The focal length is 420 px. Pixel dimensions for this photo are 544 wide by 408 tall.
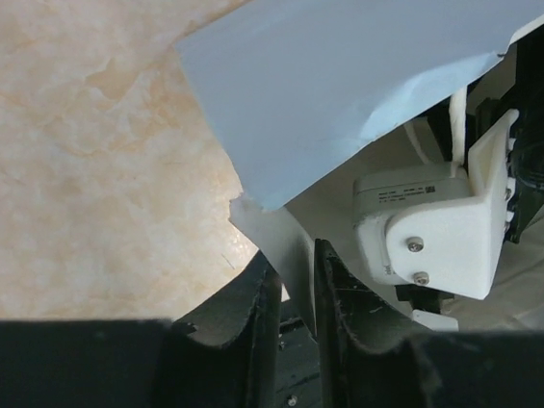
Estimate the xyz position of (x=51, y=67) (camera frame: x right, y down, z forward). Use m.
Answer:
(-0.174, -0.108, 0.336)

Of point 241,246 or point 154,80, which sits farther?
point 241,246

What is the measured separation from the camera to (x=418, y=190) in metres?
0.14

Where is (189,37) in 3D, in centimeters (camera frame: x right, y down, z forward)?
(-6.8, -13.8, 34.4)

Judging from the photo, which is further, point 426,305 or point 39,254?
point 39,254

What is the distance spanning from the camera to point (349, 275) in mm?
105

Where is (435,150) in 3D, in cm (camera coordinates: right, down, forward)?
(6.5, -2.1, 16.2)

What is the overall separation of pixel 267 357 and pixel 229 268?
12.21 inches

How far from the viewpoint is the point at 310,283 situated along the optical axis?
0.14 m

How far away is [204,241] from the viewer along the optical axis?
0.39 metres

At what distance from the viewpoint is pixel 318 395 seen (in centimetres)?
44.5

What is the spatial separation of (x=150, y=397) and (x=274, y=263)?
0.09m

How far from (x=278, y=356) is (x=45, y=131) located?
30.1 centimetres

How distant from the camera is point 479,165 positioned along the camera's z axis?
0.13m

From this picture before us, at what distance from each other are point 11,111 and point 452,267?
347mm

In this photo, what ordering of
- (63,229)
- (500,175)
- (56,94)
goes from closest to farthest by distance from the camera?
(500,175), (56,94), (63,229)

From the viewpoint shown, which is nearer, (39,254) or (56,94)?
(56,94)

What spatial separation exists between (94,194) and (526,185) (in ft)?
1.07

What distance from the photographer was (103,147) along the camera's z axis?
357mm

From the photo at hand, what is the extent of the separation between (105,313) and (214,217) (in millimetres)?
133

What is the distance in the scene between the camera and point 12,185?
353 millimetres

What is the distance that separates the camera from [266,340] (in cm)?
9.6

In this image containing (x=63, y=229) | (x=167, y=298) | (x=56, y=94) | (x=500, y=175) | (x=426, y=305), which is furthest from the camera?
(x=167, y=298)
